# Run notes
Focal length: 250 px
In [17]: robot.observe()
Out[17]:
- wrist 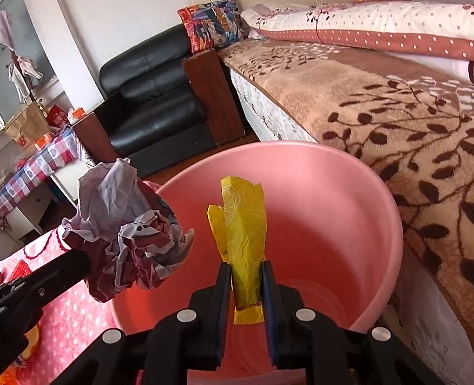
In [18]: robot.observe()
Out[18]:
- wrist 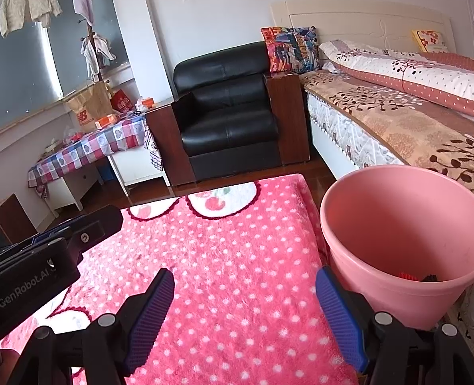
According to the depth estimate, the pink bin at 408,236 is 320 mm from the camera.
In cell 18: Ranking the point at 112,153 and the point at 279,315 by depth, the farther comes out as the point at 112,153.
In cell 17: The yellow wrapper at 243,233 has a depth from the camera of 126 mm.
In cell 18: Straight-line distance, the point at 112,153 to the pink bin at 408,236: 1654 mm.
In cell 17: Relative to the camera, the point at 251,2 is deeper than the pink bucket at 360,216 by 1172 mm.
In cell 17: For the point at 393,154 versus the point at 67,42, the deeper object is the point at 67,42.
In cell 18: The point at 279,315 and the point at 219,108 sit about 1651 mm from each other.
